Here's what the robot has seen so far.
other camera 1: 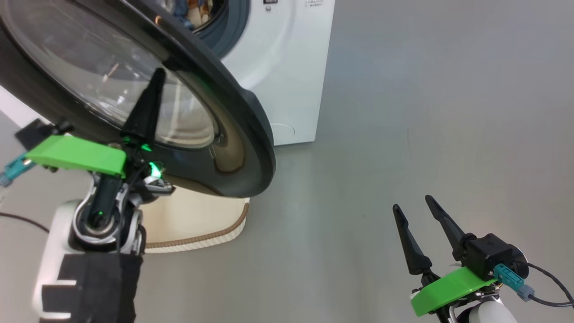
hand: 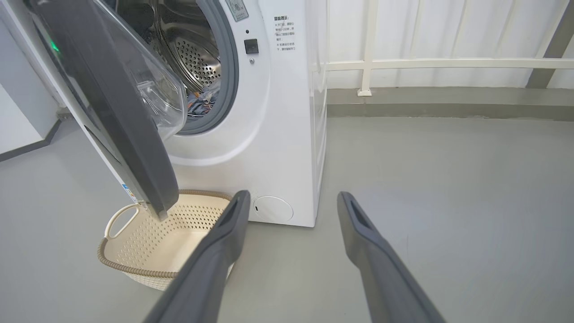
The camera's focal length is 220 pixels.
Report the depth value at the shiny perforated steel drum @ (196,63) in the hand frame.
71.2 centimetres
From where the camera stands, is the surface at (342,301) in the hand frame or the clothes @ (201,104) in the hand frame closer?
The surface at (342,301) in the hand frame
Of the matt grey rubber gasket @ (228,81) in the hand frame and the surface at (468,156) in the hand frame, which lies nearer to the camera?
The matt grey rubber gasket @ (228,81) in the hand frame
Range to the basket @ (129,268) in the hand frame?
41.2 centimetres
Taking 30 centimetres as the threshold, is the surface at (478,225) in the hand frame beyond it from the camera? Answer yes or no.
Yes
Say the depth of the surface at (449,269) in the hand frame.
47.1 centimetres
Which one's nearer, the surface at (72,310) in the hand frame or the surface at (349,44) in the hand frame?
The surface at (72,310) in the hand frame
